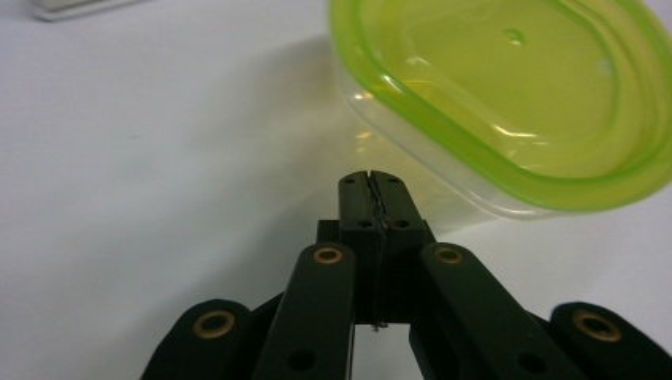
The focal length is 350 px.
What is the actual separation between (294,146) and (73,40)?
102mm

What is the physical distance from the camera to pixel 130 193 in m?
0.119

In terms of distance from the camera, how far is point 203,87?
0.143 m

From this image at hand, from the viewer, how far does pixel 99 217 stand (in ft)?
0.373

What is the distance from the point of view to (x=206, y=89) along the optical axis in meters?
0.143

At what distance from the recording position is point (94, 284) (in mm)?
105

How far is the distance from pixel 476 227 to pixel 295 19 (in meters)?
0.129

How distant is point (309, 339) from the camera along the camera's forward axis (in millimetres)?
52

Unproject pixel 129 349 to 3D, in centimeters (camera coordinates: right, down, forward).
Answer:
(-6.1, 4.6, 10.0)

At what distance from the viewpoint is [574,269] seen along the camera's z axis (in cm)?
13.9

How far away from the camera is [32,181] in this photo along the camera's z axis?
11.5cm

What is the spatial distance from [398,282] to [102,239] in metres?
0.096

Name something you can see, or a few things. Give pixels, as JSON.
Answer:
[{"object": "tub", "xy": [509, 103]}]

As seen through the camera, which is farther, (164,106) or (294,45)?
(294,45)

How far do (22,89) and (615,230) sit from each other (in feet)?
0.813

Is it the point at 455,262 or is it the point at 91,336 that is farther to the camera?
the point at 91,336

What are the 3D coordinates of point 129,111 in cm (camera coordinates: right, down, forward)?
(-8.0, -3.0, 13.2)

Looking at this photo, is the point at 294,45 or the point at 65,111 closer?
the point at 65,111
